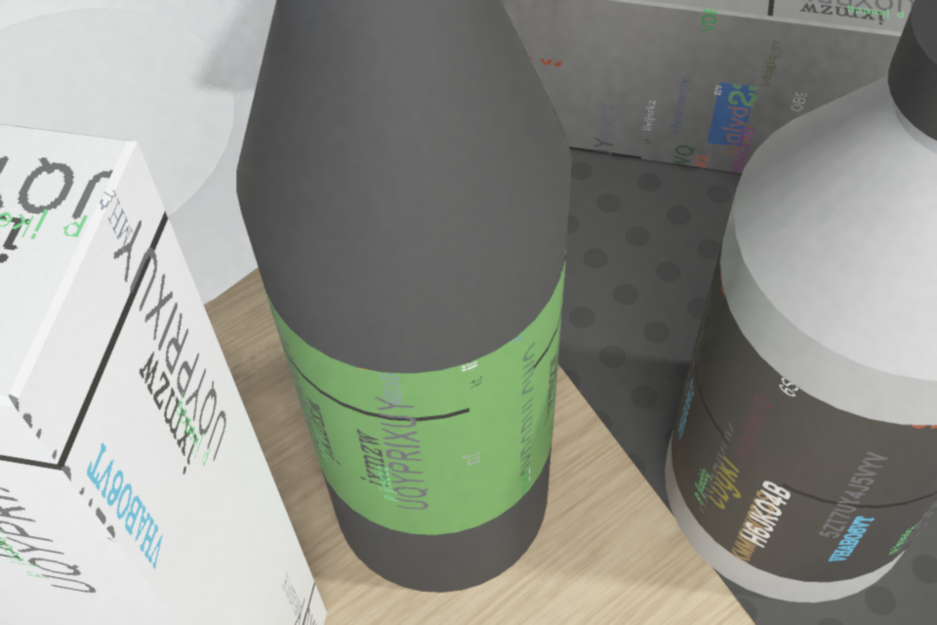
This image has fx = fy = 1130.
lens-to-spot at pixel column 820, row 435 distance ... 8.9 inches
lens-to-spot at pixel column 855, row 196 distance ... 7.7 inches
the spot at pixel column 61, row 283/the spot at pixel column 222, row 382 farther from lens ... the spot at pixel column 222, row 382
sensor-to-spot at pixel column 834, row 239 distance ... 7.8 inches
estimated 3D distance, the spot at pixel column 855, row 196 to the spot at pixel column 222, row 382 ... 4.5 inches
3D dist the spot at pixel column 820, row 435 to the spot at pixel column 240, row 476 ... 4.5 inches
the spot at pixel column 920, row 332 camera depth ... 7.7 inches
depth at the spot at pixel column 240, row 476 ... 8.2 inches
